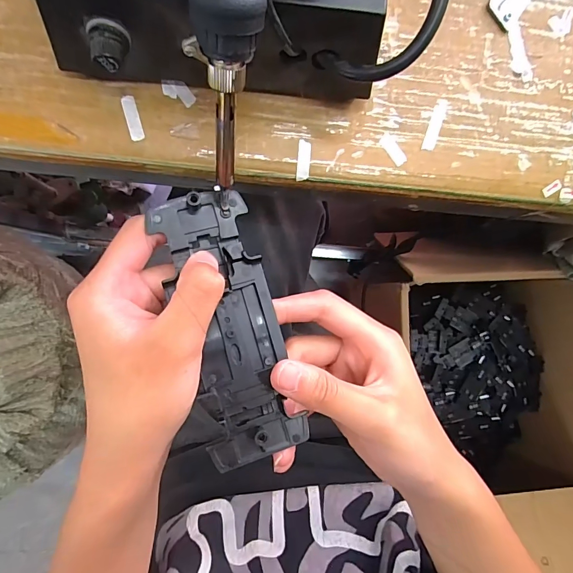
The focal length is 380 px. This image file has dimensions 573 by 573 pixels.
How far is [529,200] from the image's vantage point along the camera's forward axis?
0.20m

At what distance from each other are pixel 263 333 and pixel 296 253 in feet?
0.74

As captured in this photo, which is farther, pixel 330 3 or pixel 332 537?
pixel 332 537

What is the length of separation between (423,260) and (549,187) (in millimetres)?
604

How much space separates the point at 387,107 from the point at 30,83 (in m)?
0.17

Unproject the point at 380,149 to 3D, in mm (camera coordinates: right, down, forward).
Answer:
(47, -69, 192)

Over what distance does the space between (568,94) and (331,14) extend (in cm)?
14.3

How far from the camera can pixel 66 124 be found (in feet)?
0.57

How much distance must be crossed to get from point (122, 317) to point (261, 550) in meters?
0.22

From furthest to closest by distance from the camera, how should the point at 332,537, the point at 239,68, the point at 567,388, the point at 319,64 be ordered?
the point at 567,388 → the point at 332,537 → the point at 319,64 → the point at 239,68

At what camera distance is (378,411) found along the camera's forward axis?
0.17 m

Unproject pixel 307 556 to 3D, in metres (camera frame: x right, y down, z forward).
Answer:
(0.015, 0.198, 0.280)

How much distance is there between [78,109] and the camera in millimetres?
175

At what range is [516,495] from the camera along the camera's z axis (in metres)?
0.74

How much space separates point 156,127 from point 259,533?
0.28 metres

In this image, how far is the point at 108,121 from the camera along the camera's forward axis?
0.578 ft

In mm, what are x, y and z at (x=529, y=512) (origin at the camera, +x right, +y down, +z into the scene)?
(461, 429, 726)

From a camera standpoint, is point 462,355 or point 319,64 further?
point 462,355

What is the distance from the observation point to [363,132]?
0.624 feet

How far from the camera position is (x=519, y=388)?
0.86 metres

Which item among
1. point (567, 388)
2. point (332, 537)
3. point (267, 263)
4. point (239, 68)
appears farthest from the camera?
point (567, 388)

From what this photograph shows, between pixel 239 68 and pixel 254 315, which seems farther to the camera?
pixel 254 315

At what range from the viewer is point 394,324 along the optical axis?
0.62 meters
